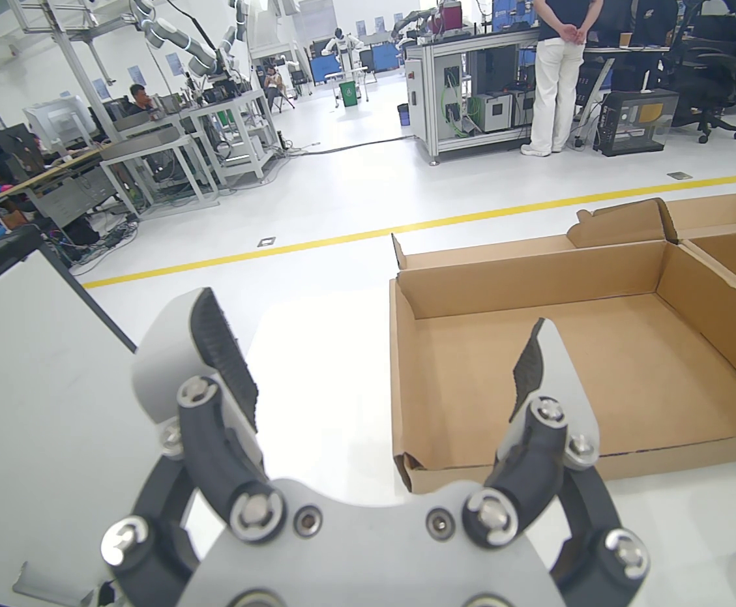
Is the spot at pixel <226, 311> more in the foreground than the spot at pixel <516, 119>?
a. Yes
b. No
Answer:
a
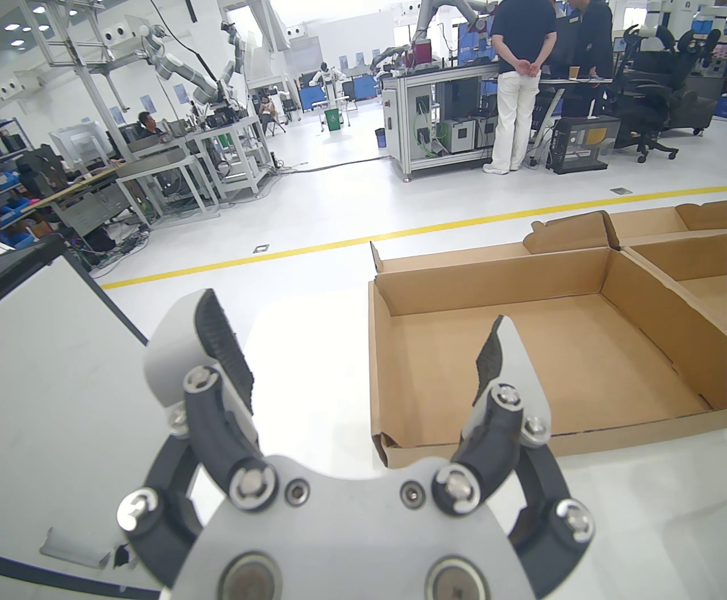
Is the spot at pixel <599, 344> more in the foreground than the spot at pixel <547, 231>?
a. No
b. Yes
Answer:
b
